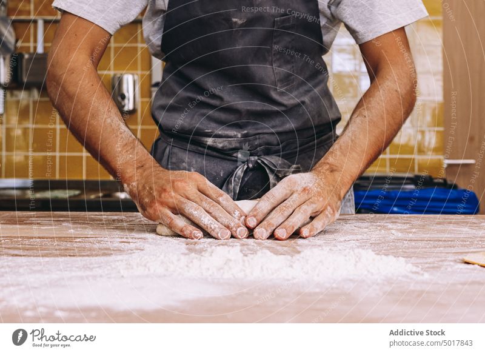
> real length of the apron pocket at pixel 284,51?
14 centimetres
